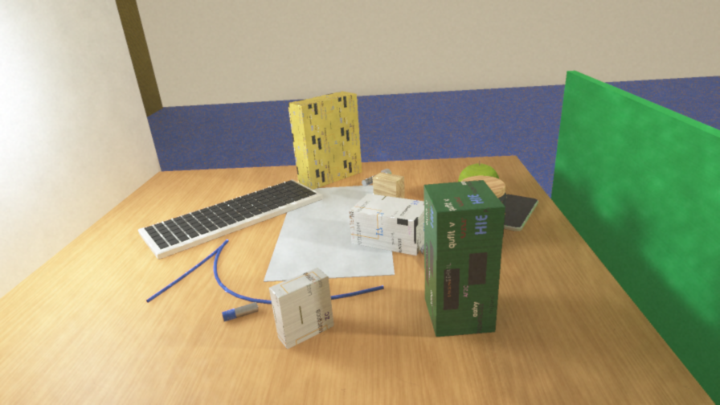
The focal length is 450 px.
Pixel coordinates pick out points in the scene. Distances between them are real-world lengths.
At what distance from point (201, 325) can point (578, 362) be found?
49.7 centimetres

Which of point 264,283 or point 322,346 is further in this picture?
point 264,283

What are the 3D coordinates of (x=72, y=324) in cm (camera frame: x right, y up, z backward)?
(-42.3, -17.9, -66.2)

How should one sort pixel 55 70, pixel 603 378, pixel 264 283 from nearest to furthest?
1. pixel 603 378
2. pixel 264 283
3. pixel 55 70

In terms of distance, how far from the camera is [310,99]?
3.387 ft

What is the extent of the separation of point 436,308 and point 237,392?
0.850 feet

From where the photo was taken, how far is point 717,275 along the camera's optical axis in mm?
610

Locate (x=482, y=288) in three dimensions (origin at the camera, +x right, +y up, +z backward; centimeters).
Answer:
(15.2, -10.6, -55.6)

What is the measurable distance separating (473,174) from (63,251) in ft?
2.68

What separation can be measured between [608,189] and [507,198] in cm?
19.9

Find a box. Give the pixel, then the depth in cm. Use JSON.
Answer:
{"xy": [325, 138], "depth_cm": 103.7}

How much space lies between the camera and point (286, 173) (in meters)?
1.17

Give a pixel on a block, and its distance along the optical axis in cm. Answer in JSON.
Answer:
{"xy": [389, 185], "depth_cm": 94.5}

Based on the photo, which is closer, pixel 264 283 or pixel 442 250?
pixel 442 250

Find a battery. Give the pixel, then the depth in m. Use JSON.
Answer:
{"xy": [239, 312], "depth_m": 0.644}

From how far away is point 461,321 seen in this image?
57.7 centimetres

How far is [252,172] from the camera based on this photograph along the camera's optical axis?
119.7 centimetres

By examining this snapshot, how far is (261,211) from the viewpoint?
92.7cm

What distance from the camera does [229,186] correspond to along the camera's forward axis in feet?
3.65

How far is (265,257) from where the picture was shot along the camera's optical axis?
797mm
